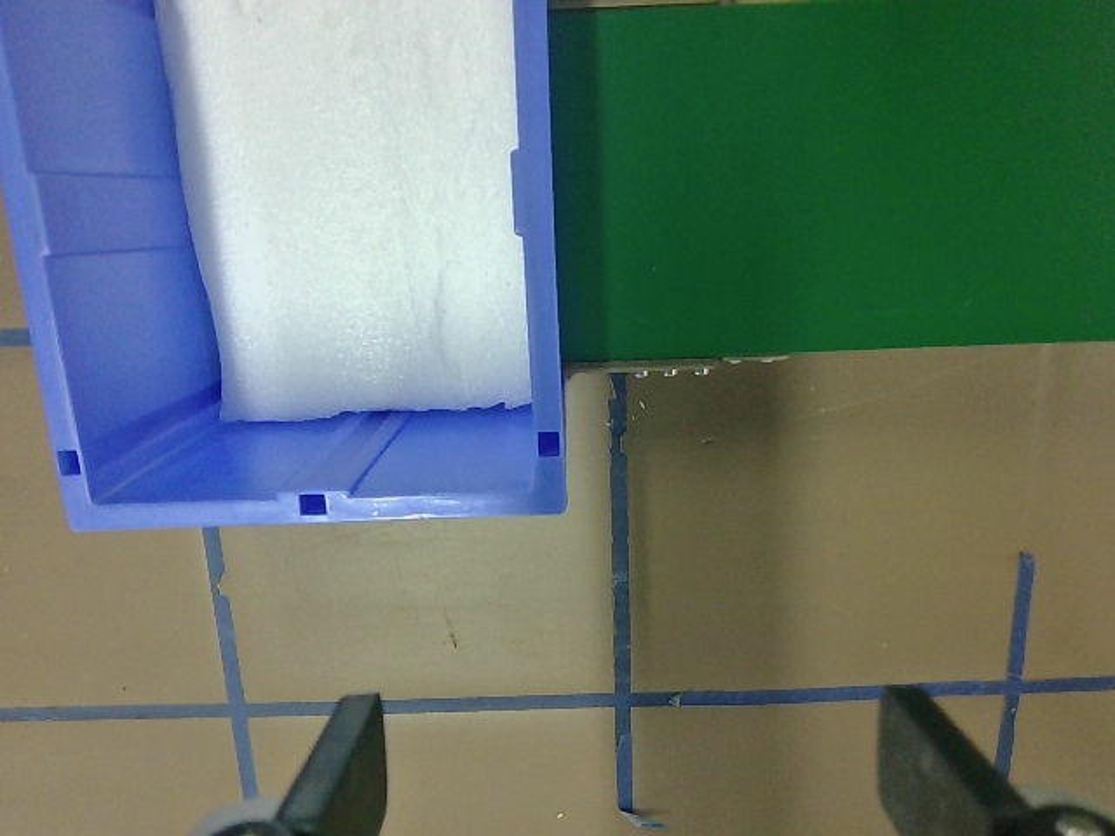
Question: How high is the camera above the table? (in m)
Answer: 0.442

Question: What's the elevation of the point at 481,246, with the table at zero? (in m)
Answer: 0.036

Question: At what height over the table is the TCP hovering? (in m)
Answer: 0.301

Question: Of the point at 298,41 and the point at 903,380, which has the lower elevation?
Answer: point at 903,380

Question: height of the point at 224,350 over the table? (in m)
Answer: 0.037

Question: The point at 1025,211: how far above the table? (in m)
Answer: 0.072

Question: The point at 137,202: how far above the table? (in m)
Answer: 0.072

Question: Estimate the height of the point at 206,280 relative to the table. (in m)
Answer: 0.036

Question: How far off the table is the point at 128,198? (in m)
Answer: 0.079

